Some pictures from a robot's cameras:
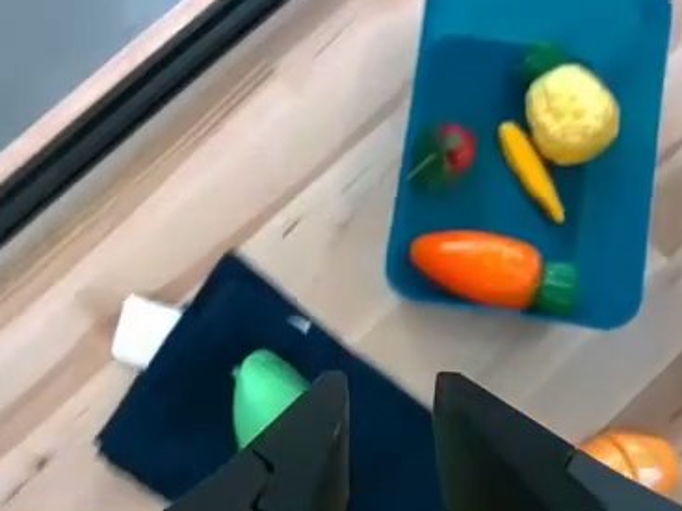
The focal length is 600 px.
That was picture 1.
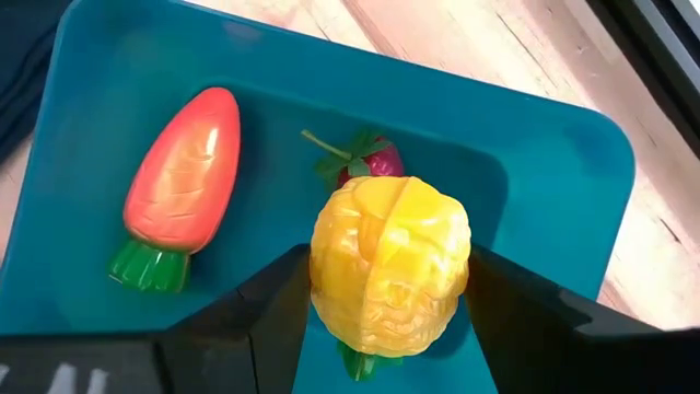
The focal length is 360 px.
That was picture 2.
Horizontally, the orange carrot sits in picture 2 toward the left.
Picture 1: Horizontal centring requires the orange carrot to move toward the left.
